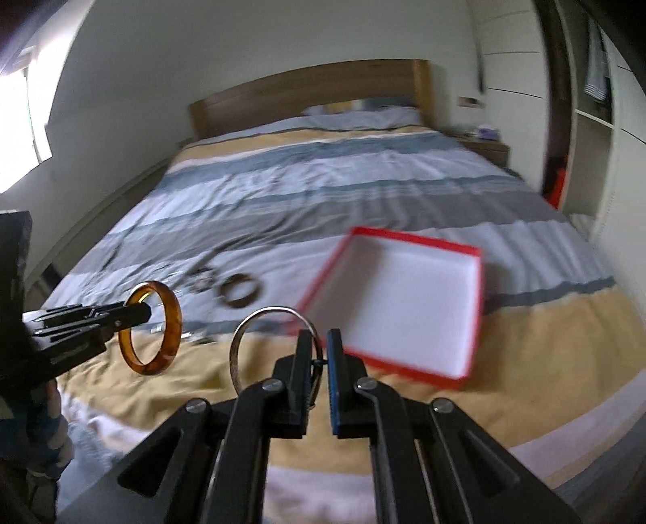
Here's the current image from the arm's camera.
What distance separates pixel (x=432, y=122) from the camera in m?
Answer: 1.424 m.
What's the range from the camera to pixel (x=330, y=77) in m?
Answer: 1.333 m.
I want to know how far pixel (x=310, y=111) is from the camera. (in m)
Answer: 1.457 m.
please estimate depth for pixel (x=367, y=447)
(in m)
Answer: 0.185 m.
What's the z-distance of pixel (x=525, y=332) from the camera in m?
Answer: 0.225 m.
Pixel (x=128, y=250) or pixel (x=360, y=367): which one is farther away from the camera?
Answer: Pixel (x=128, y=250).
how far apart pixel (x=360, y=367) and pixel (x=128, y=250)
(in m)
Answer: 0.814 m.
Any idea how far pixel (x=310, y=111) is from pixel (x=367, y=447) in m?
Answer: 1.798 m.
